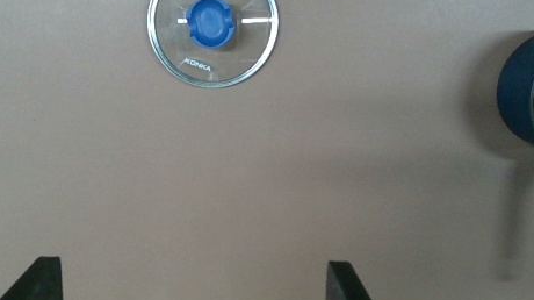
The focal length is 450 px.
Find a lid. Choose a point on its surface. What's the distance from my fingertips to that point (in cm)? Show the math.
Where the fingertips would meet: pixel (194, 287), depth: about 16.4 cm
Lid: pixel (213, 15), depth: about 54.5 cm
Forward = object depth - fingertip depth = 54.5 - 16.4 = 38.1 cm
Right of the fingertips: about -0.2 cm
Down from the fingertips: about -18.4 cm
Total distance = sqrt(forward^2 + right^2 + down^2) = sqrt(38.1^2 + (-0.2)^2 + (-18.4)^2) = 42.3 cm
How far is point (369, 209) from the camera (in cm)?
64.0
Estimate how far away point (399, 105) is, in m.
0.61
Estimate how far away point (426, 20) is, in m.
0.59
